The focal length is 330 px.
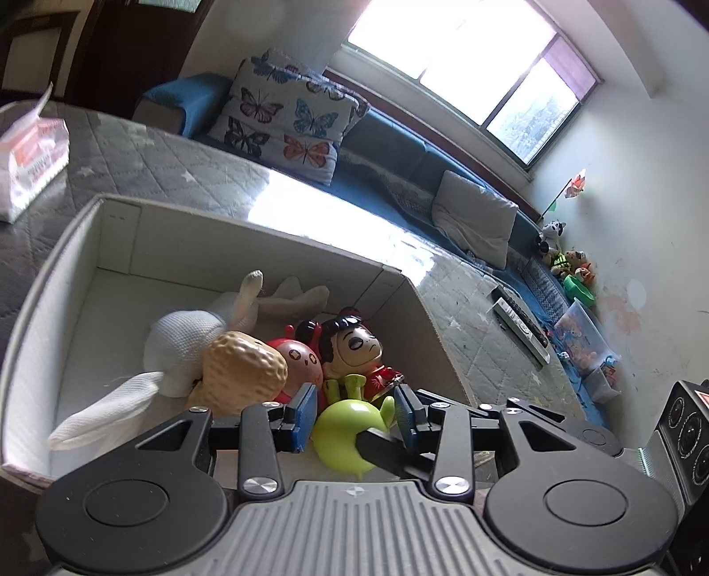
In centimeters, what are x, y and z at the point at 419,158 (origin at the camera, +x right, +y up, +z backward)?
(36.2, 89.5, -174.3)

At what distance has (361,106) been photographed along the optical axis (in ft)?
4.593

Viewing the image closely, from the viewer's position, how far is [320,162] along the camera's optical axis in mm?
1371

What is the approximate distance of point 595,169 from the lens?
6.424 feet

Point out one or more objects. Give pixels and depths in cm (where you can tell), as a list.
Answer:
- tissue pack (31,150)
- black-haired doll (354,349): 23.4 cm
- green round toy (346,432): 18.7 cm
- butterfly cushion (288,119): 127.7 cm
- tan peanut toy (243,370): 15.4 cm
- red round toy (301,361): 20.1 cm

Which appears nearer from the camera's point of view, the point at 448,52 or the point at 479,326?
the point at 479,326

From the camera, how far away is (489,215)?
1853 mm

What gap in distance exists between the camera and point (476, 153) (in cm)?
239.9

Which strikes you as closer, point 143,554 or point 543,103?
point 143,554

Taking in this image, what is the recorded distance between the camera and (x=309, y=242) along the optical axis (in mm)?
261

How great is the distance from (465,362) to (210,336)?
1.058 feet

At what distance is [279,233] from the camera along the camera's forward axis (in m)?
0.246

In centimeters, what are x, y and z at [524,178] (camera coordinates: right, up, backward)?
(155.3, 124.4, -259.8)

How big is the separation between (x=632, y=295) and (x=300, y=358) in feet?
7.498

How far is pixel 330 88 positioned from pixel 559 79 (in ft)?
7.667

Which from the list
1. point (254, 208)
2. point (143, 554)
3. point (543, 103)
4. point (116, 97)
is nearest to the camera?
point (143, 554)

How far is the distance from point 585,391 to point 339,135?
1.884 m

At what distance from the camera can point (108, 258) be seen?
199 millimetres
